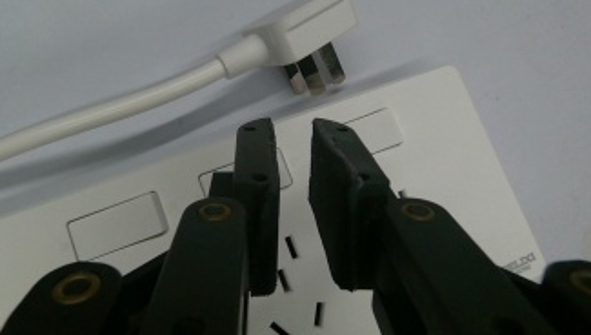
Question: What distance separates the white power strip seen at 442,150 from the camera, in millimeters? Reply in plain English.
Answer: The z-distance from the camera to the white power strip seen at 442,150 is 146 millimeters.

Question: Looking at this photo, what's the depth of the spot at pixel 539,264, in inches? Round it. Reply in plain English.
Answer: Looking through the camera, the spot at pixel 539,264 is about 6 inches away.

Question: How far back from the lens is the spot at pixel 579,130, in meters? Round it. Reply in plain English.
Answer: The spot at pixel 579,130 is at a depth of 0.19 meters.

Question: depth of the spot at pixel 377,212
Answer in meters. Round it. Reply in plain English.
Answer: The distance between the lens and the spot at pixel 377,212 is 0.08 meters.

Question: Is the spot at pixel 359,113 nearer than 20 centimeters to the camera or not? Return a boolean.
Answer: True

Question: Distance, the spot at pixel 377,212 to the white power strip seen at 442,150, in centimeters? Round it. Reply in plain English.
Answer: Between the spot at pixel 377,212 and the white power strip seen at 442,150, the distance is 8 centimeters.

